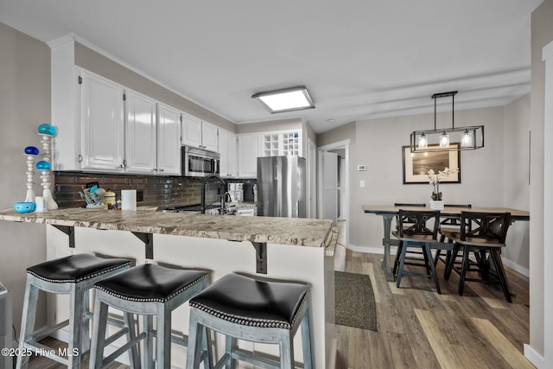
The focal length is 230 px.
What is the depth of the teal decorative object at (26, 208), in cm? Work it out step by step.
Edge pixels: (13, 207), (35, 207)
Physical span ≈ 14.6 cm
Apparent span = 35 − 13 = 22 px
Depth = focal length × physical span ÷ apparent span = 230 × 14.6 ÷ 22 = 152.6 cm
